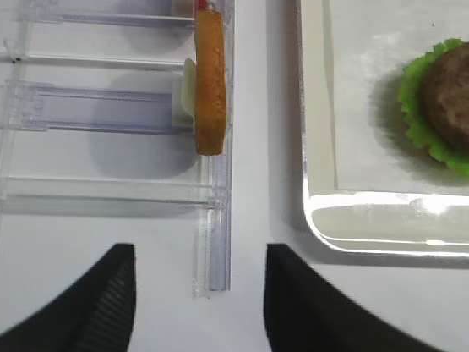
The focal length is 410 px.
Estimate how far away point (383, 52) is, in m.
0.365
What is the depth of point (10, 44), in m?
0.357
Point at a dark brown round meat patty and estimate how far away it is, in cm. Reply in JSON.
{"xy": [445, 85], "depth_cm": 30.7}
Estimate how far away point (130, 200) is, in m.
0.325
